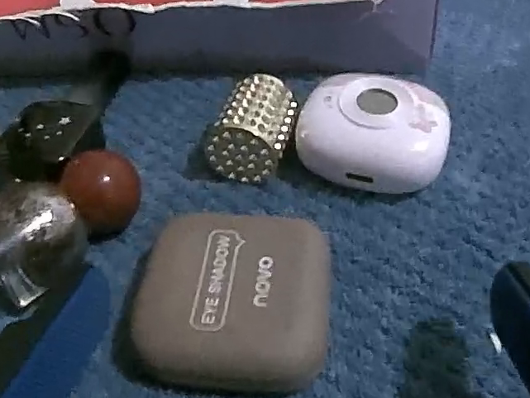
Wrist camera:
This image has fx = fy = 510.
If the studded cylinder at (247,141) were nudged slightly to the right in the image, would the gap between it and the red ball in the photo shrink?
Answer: no
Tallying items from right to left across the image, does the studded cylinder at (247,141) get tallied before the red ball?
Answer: yes
